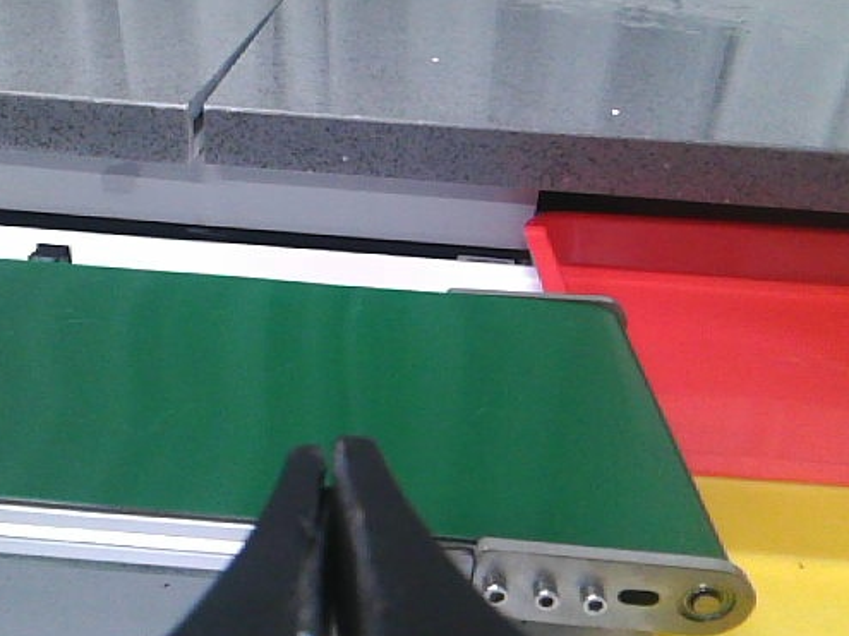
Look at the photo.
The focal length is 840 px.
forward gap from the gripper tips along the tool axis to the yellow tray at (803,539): 0.186 m.
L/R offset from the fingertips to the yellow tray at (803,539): 0.187 m right.
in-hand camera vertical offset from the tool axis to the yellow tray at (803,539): 0.146 m down.
